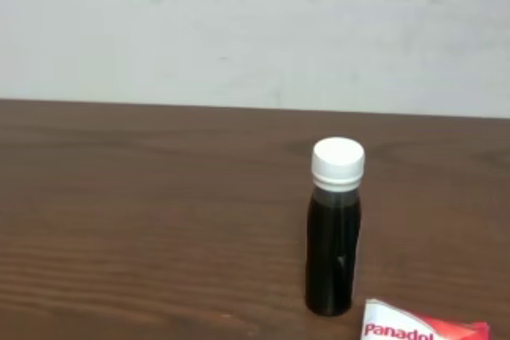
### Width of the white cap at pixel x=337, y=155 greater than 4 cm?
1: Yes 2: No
2

